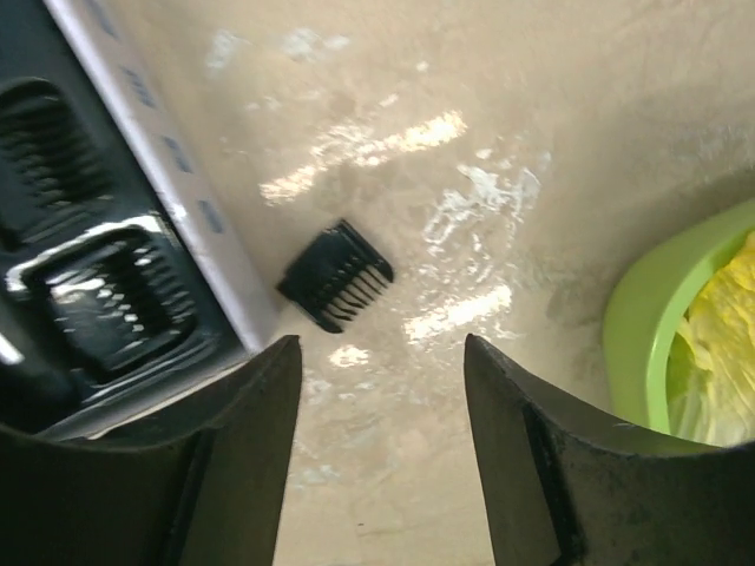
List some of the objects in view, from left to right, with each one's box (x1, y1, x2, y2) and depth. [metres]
black plastic tray: [0, 0, 243, 432]; 0.181 m
white box: [45, 0, 277, 436]; 0.174 m
black hair clipper guard: [277, 219, 394, 334]; 0.234 m
green bowl: [603, 199, 755, 434]; 0.200 m
yellow plastic bag: [667, 232, 755, 446]; 0.206 m

